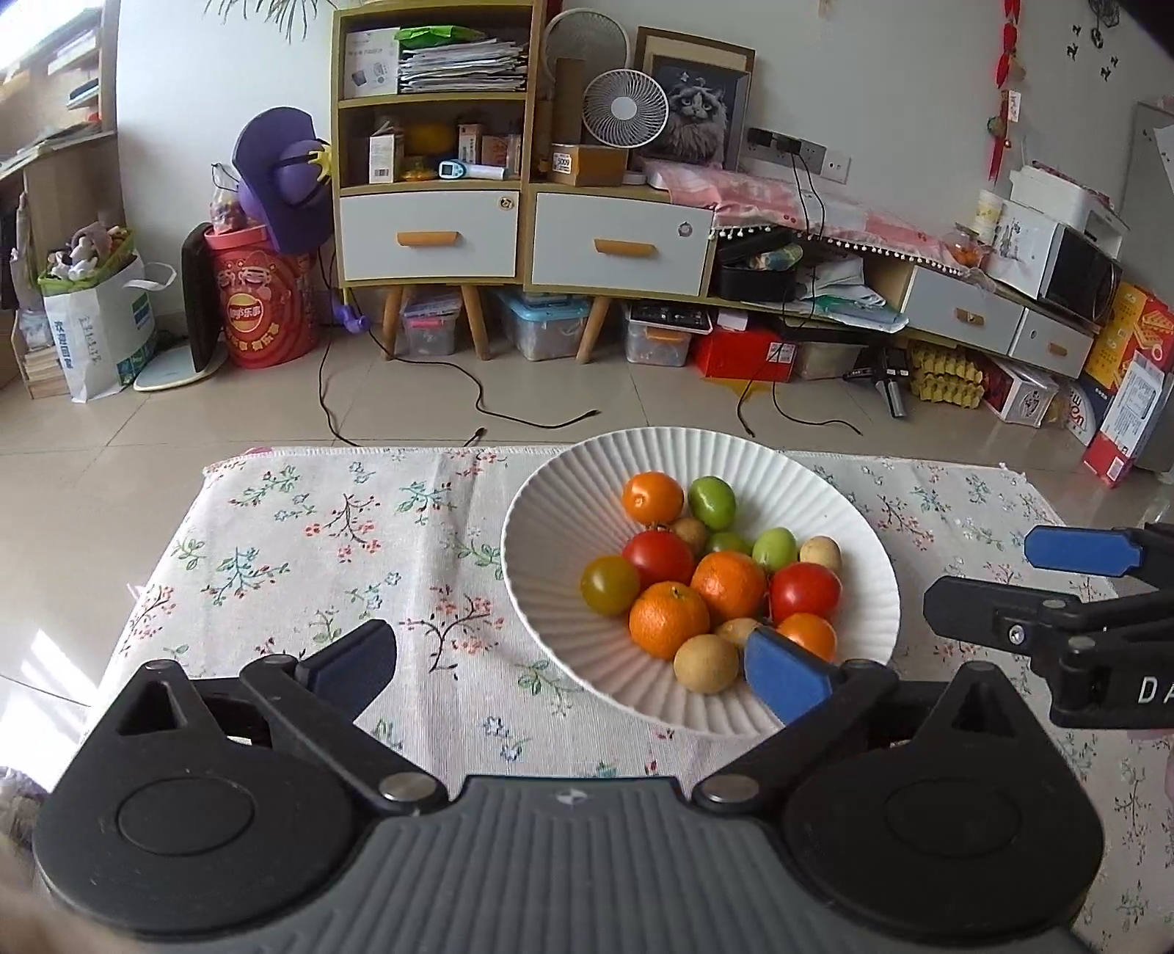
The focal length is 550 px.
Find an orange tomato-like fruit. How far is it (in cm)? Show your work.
Position in the image: (670, 614)
Edges: (636, 643), (698, 594)
Size in the image = sqrt((698 - 636)^2 + (643 - 594)^2) = 79 px
Real size ≈ 3.5 cm
Depth = focal length * real size / size in the image = 550 * 3.5 / 79 = 24.4 cm
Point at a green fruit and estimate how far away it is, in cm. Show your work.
Position in the image: (711, 498)
Edges: (692, 484), (734, 519)
Size in the image = sqrt((734 - 692)^2 + (519 - 484)^2) = 55 px
Real size ≈ 3.1 cm
Depth = focal length * real size / size in the image = 550 * 3.1 / 55 = 31.0 cm
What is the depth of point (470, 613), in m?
0.275
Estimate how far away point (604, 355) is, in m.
1.234
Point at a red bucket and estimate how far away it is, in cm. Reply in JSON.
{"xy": [266, 293], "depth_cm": 101.1}
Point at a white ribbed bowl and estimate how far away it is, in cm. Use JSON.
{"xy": [564, 518], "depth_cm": 29.3}
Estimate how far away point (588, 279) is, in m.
1.047
